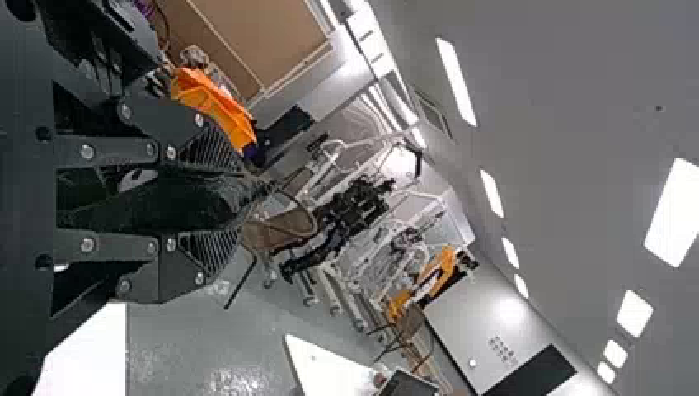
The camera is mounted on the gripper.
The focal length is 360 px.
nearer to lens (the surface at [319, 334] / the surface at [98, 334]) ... The surface at [98, 334]
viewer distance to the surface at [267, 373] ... 7.2 feet
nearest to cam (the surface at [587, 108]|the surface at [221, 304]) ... The surface at [221, 304]
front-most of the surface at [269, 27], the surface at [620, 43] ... The surface at [620, 43]
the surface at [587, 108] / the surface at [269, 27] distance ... 9.4 feet
